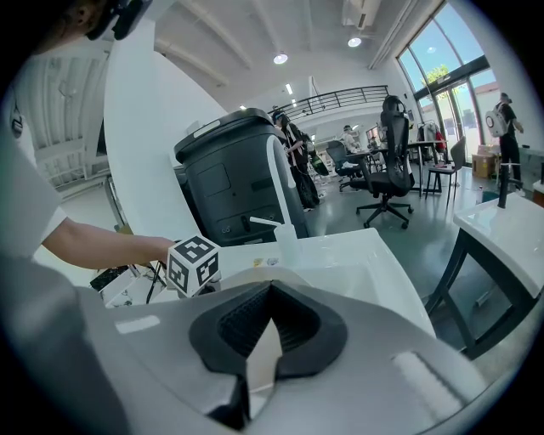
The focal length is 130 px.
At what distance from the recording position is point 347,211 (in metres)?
1.63

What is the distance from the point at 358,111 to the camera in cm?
357.7

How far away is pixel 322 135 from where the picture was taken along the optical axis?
14.833 ft

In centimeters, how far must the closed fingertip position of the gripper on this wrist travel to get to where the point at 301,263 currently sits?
26.3

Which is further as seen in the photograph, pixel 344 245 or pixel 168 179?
pixel 168 179

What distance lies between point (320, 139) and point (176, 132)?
5117mm

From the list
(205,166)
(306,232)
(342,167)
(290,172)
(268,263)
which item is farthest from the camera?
(342,167)

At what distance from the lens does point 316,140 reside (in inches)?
183.18

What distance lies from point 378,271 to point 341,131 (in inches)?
238.45

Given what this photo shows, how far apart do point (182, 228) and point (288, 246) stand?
47.6 centimetres

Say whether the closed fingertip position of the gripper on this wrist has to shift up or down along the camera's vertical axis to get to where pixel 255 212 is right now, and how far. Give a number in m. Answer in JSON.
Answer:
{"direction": "up", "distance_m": 0.077}

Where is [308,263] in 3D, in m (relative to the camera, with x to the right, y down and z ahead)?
(0.100, 0.126, 0.335)

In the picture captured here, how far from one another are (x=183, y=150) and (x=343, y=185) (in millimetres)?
2953

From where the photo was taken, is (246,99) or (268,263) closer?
(268,263)

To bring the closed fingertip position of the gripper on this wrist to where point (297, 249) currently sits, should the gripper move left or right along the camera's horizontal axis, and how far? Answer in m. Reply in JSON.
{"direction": "right", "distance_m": 0.078}

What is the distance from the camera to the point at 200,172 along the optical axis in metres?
0.54

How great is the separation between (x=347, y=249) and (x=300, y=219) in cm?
33.3

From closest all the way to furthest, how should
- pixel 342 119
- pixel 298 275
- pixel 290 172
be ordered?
pixel 298 275
pixel 290 172
pixel 342 119

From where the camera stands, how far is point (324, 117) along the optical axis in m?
4.10

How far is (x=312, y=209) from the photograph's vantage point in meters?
2.20

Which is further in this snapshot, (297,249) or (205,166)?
(205,166)

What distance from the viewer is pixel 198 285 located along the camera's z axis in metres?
0.18

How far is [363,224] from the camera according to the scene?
4.021 ft

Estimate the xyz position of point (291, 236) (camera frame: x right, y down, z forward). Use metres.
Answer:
(0.050, 0.048, 0.327)

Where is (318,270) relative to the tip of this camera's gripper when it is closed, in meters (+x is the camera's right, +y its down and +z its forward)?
(0.128, 0.084, 0.203)

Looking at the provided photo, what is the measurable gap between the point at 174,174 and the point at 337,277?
74.1 centimetres

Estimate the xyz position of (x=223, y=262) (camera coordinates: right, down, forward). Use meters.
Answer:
(-0.186, 0.168, 0.456)
